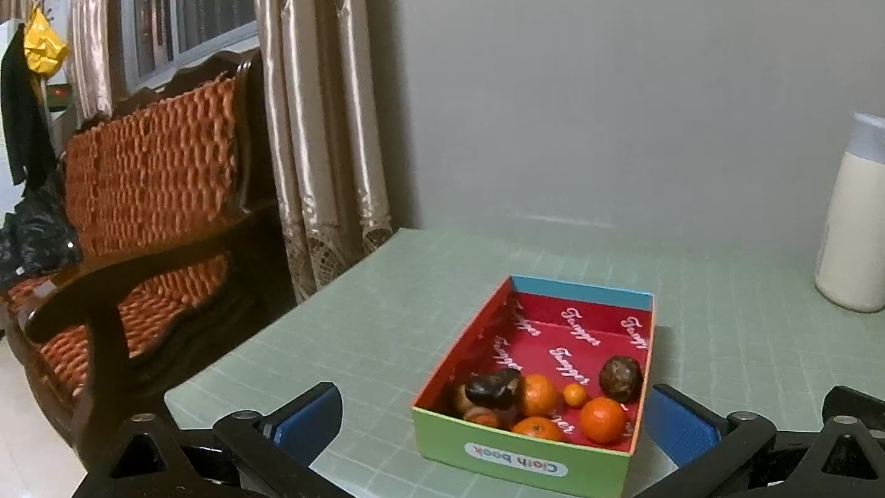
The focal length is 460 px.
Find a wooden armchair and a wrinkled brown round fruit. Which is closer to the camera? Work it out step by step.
Wooden armchair: at (173, 162), depth ≈ 91.2 cm
Wrinkled brown round fruit: at (619, 377), depth ≈ 39.2 cm
Comparison: 39.2 < 91.2
Closer: wrinkled brown round fruit
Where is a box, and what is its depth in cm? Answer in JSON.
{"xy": [561, 330], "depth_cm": 52.1}
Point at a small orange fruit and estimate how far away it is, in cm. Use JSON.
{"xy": [603, 416], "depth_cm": 35.0}
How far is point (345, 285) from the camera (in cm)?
64.2
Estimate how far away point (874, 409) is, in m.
0.11
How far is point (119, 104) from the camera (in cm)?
110.3
